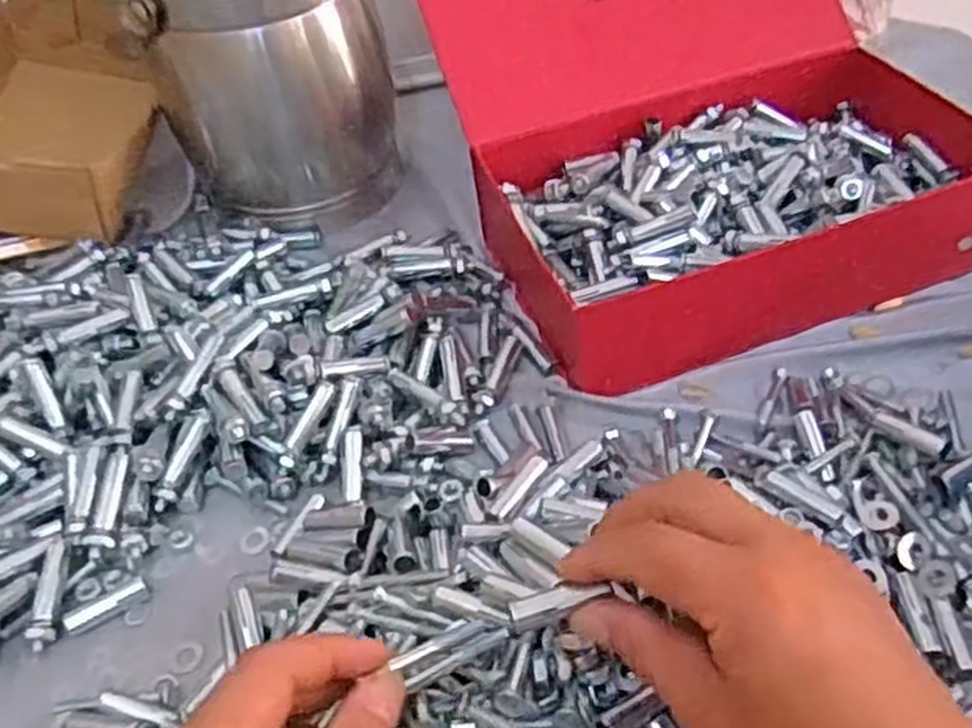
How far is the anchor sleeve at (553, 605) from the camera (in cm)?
33.0
